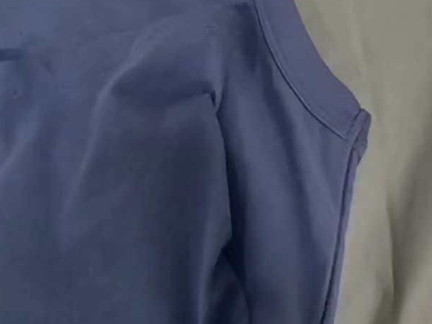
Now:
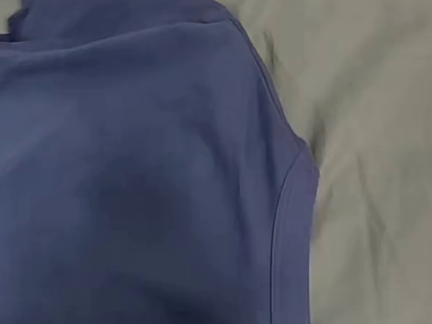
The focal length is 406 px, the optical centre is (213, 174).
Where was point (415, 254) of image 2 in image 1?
out of view
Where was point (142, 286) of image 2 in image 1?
out of view
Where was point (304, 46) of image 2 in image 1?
out of view
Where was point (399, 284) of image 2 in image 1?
out of view
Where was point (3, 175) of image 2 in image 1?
out of view
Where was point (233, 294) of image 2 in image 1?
out of view
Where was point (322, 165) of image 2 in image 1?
out of view
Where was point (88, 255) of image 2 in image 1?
out of view
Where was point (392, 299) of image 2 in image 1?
out of view
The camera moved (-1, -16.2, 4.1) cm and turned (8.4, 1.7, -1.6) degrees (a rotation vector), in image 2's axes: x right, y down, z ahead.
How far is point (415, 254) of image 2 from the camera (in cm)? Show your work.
Match in image 1: out of view, so can't triangulate
Depth ≈ 17.8 cm
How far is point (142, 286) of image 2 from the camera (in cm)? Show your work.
Match in image 1: out of view, so can't triangulate
Depth ≈ 19.9 cm
